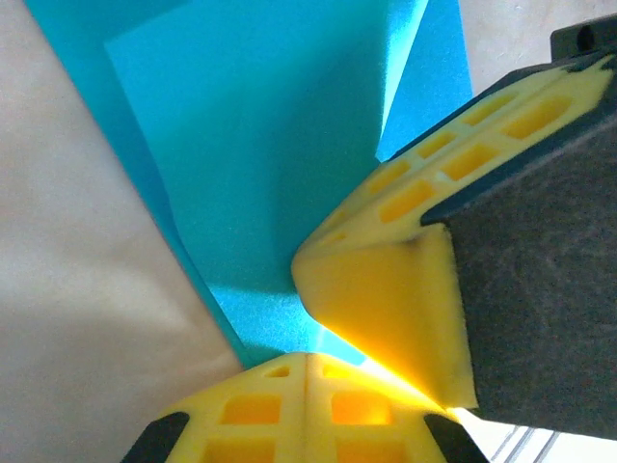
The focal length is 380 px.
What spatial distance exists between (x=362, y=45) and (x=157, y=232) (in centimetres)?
6.2

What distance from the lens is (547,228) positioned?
0.048 metres

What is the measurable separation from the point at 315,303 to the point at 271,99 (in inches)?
1.69

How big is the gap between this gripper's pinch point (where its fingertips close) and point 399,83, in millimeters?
77

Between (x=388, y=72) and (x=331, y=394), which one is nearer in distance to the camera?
(x=331, y=394)

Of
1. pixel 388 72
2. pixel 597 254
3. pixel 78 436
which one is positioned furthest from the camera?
pixel 388 72

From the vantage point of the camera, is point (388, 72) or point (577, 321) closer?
point (577, 321)

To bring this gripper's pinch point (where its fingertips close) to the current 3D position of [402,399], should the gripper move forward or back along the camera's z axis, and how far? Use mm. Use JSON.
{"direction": "back", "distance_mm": 25}

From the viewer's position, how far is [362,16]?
8.6cm

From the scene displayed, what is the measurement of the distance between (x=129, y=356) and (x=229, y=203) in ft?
0.114

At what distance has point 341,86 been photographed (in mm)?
86

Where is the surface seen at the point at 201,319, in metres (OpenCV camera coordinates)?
(-0.021, 0.017, 0.078)

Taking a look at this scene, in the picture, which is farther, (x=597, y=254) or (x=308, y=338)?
(x=308, y=338)

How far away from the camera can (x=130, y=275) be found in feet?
0.224

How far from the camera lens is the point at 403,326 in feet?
0.200

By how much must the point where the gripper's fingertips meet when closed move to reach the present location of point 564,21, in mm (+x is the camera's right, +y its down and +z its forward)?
(94, -111, 42)

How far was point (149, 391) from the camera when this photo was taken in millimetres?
74

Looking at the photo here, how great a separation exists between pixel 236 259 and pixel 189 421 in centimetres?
3.1

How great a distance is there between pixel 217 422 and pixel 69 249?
38mm

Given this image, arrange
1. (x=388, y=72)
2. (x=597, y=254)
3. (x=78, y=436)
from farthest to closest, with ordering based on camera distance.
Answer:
(x=388, y=72)
(x=78, y=436)
(x=597, y=254)

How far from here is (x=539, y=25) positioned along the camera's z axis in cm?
12.7

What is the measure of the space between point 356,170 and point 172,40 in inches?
1.92

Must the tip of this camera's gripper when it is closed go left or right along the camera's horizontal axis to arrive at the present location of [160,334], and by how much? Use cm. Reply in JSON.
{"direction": "left", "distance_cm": 2.8}

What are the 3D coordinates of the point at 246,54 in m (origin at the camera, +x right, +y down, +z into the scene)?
(-0.011, -0.035, 0.073)

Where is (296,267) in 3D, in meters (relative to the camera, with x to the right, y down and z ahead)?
(-0.001, 0.007, 0.080)

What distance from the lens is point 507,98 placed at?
0.243 feet

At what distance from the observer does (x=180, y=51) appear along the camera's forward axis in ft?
0.217
